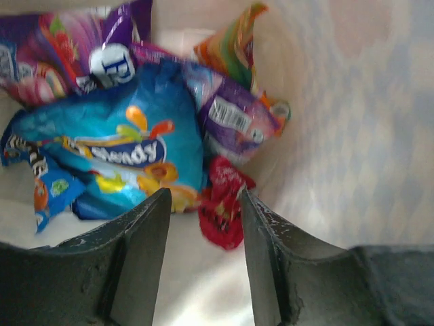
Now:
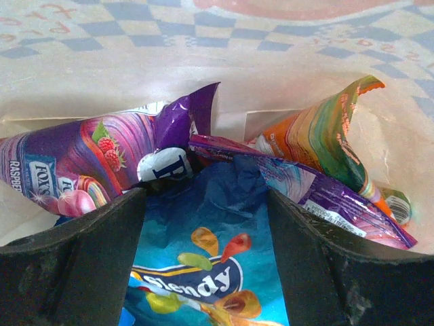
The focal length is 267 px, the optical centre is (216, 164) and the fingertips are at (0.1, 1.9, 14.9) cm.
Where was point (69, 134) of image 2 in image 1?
[28, 24]
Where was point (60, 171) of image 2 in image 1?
[20, 57]
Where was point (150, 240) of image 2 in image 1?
[98, 115]
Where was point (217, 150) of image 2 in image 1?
[152, 54]
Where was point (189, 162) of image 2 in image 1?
[130, 64]
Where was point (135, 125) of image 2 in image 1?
[87, 24]
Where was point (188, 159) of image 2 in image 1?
[128, 61]
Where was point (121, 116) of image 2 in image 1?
[74, 14]
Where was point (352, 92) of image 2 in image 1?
[246, 14]
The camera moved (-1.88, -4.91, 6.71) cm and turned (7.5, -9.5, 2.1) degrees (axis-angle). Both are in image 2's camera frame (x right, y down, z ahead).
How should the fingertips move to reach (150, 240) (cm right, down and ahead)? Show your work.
Match in image 1: (98, 115)
Lens distortion: small
With the camera's turn undone = (98, 115) rotated by (-7.5, 9.5, -2.1) degrees = (148, 156)
Disparity in y = 156 − 240 = -84 px
Pixels from centre = 156 − 164 = -8 px
Depth = (focal length × move down − pixels from centre × move ahead) / disparity = (267 × (-4.91) − (-8) × 6.71) / (-84) = (-1310.97 − (-53.68)) / (-84) = -1257.29 / (-84) = 15.0 cm
Right of the camera = (x − centre x) × depth / focal length = (150 − 216) × 15.0 / 267 = -3.7 cm
Down from the camera = (y − centre y) × depth / focal length = (240 − 164) × 15.0 / 267 = 4.3 cm
Offset = (right, down, depth) − fingertips = (-3.7, 4.3, 15.0) − (0.1, 1.9, 14.9) = (-3.8, 2.4, 0.1) cm
Would the fingertips close on that exact spot? maybe
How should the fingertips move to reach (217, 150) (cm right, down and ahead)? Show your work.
Match in image 1: (152, 54)
Lens distortion: small
With the camera's turn undone = (152, 54) rotated by (-7.5, 9.5, -2.1) degrees = (196, 97)
Disparity in y = 97 − 150 = -53 px
Pixels from centre = 97 − 164 = -67 px
Depth = (focal length × move down − pixels from centre × move ahead) / disparity = (267 × (-4.91) − (-67) × 6.71) / (-53) = (-1310.97 − (-449.57)) / (-53) = -861.4 / (-53) = 16.3 cm
Right of the camera = (x − centre x) × depth / focal length = (217 − 216) × 16.3 / 267 = 0.1 cm
Down from the camera = (y − centre y) × depth / focal length = (150 − 164) × 16.3 / 267 = -0.9 cm
Offset = (right, down, depth) − fingertips = (0.1, -0.9, 16.3) − (0.1, 1.9, 14.9) = (0.0, -2.8, 1.4) cm
Would the fingertips close on that exact spot? no
